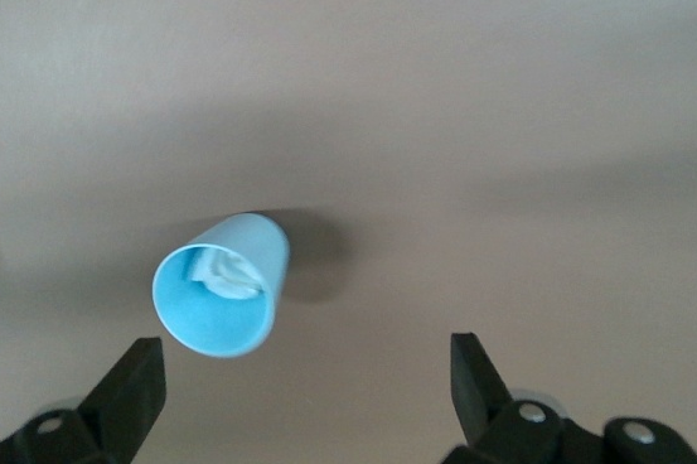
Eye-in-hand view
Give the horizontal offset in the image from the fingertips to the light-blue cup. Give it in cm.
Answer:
7.4 cm to the left
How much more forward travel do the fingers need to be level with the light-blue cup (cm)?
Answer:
16.9 cm
